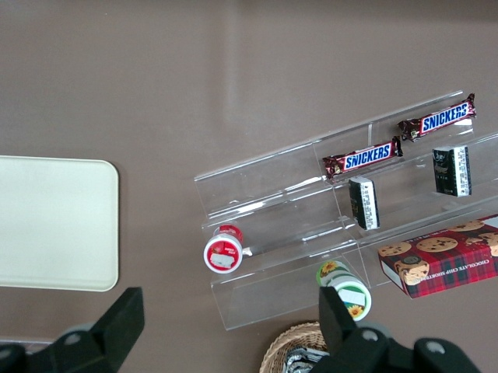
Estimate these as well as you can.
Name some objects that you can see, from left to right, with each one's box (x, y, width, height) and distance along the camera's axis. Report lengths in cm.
1. clear plastic tiered tray: [195, 91, 303, 238], 58.9 cm
2. white jar with red lid: [204, 225, 39, 49], 42.7 cm
3. wicker basket: [259, 322, 68, 51], 60.4 cm
4. white jar with green label: [317, 260, 54, 61], 34.2 cm
5. chocolate bar: [322, 137, 81, 42], 50.0 cm
6. small black box: [349, 176, 31, 54], 43.7 cm
7. small black box: [433, 145, 39, 52], 42.9 cm

